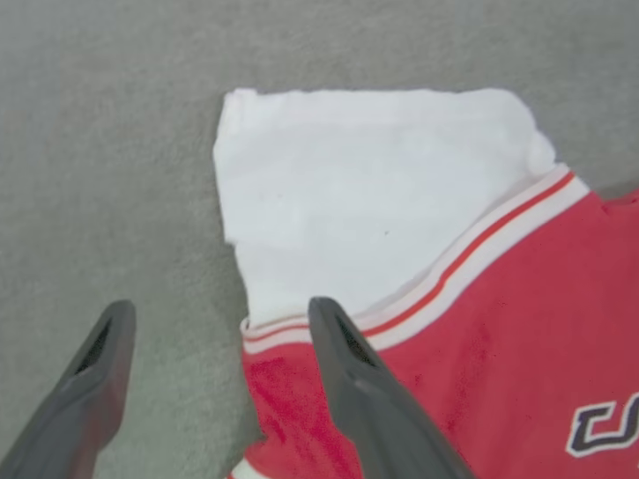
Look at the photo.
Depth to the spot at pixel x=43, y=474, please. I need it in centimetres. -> I'd estimate 5.8 centimetres.
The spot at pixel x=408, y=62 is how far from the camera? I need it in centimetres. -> Its depth is about 26.6 centimetres.
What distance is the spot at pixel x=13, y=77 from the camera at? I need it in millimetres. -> Roughly 217 millimetres.
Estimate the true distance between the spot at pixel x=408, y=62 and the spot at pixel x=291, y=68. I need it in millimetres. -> My estimate is 68 millimetres.
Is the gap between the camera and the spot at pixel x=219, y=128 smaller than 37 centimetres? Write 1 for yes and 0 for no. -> 1
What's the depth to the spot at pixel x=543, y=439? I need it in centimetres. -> Roughly 22.6 centimetres from the viewpoint.
